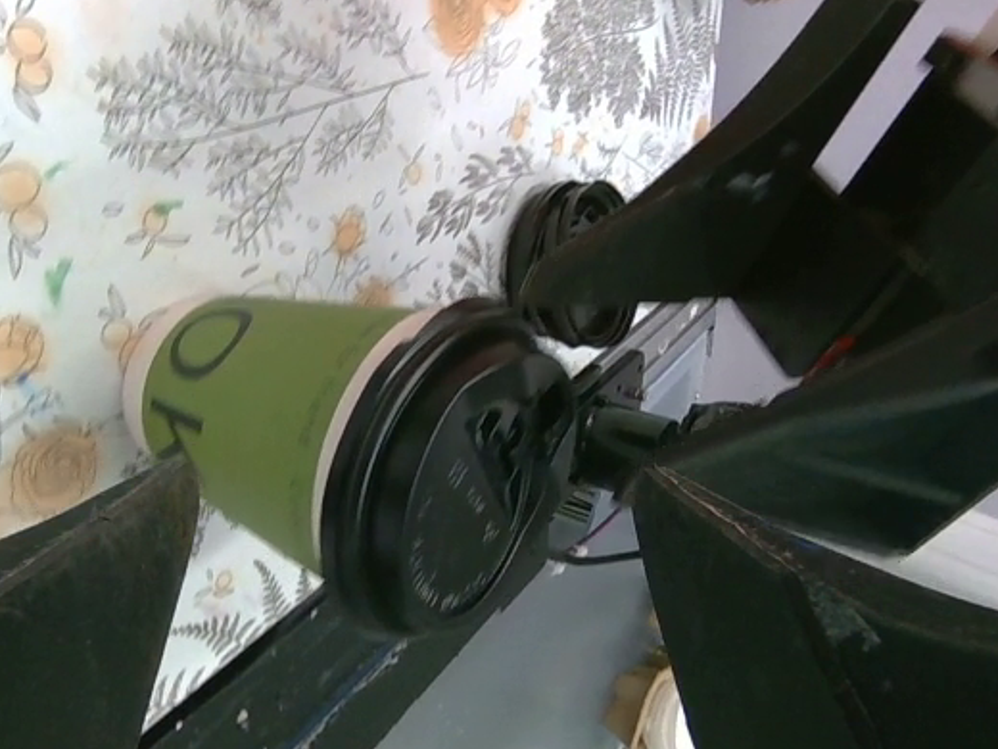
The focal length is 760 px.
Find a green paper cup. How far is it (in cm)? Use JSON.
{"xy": [342, 427], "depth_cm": 17.2}
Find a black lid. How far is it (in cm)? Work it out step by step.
Position in the image: (451, 456)
Endpoints: (341, 600), (539, 348)
Apparent size = √((539 - 341)² + (600 - 348)²) = 320 px
Actual size ≈ 7.9 cm
Distance from the camera = focal length × actual size / apparent size = 760 × 7.9 / 320 = 18.8 cm
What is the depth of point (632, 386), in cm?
60.7
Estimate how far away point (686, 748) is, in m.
0.76
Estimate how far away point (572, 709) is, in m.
0.70
